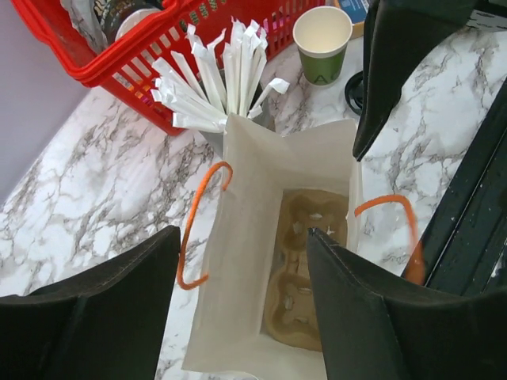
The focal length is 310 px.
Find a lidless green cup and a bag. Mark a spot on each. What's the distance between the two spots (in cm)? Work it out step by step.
Lidless green cup: pixel (322, 31), depth: about 50.4 cm
Bag: pixel (272, 164), depth: about 37.8 cm
Gap in the image plane: about 24.7 cm
Depth gap = 50.4 - 37.8 = 12.6 cm
Distance = sqrt(gap in the image plane^2 + depth gap^2) = sqrt(24.7^2 + 12.6^2) = 27.7 cm
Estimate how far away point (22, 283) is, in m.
0.568
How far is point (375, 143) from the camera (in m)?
0.512
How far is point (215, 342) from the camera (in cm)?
28.9
